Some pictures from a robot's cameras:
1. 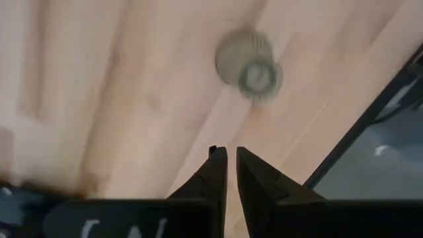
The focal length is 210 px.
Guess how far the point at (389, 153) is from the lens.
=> 13.2 inches
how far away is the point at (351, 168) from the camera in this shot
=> 13.6 inches
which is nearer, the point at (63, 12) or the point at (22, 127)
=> The point at (63, 12)
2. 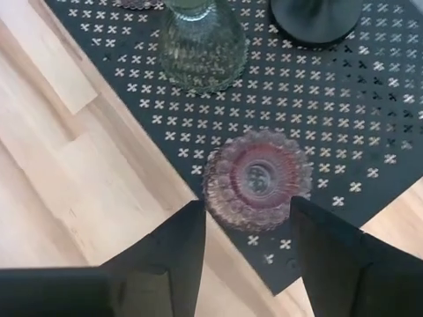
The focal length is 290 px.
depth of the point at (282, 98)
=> 8.4 inches
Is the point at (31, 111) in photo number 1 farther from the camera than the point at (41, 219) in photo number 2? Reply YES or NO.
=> NO
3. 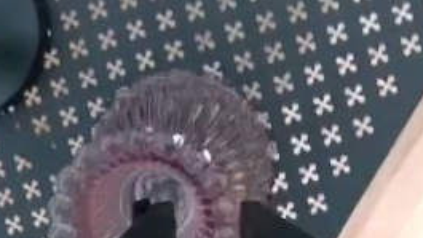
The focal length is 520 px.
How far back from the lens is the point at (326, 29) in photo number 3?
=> 7.4 inches
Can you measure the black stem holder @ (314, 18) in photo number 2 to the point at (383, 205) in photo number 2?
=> 5.7 inches
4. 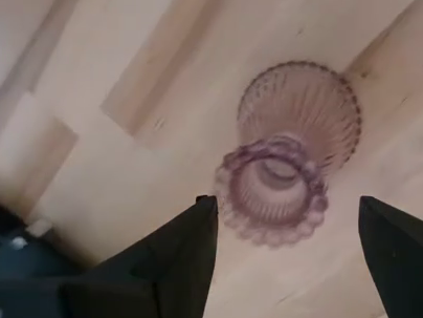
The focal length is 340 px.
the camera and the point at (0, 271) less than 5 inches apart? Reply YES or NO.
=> NO
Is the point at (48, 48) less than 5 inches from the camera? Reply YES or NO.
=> NO
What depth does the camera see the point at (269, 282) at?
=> 9.5 inches
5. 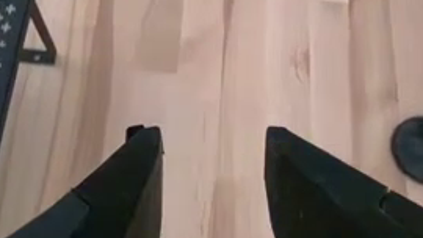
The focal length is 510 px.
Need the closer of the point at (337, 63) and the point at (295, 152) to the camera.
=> The point at (295, 152)
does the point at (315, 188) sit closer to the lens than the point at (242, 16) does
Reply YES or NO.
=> YES
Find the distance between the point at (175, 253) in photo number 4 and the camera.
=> 2.7 inches
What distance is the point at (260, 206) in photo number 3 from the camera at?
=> 4.1 inches
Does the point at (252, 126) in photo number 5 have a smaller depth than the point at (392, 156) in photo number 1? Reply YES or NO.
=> NO
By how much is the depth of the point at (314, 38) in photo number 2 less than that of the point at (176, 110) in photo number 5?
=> 12.1 inches
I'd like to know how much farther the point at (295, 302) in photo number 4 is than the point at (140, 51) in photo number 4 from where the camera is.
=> 1.3 inches
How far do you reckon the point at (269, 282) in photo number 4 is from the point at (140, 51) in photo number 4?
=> 7.0 inches
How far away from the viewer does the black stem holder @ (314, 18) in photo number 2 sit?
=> 8.0 inches
